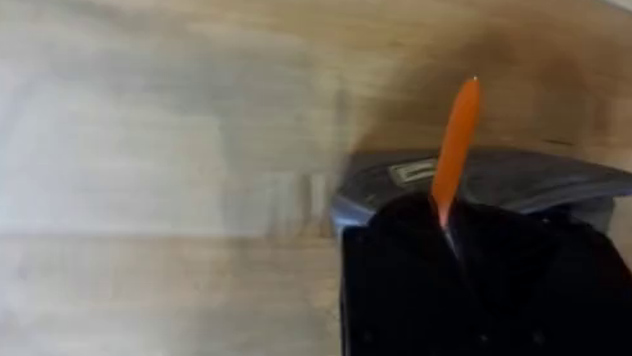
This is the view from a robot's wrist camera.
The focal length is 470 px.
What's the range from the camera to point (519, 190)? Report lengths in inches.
Roughly 12.1 in
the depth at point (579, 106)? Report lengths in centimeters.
Roughly 41.2 cm
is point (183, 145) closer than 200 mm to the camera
No
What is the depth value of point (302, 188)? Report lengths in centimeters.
Roughly 35.1 cm
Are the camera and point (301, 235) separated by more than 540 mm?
No
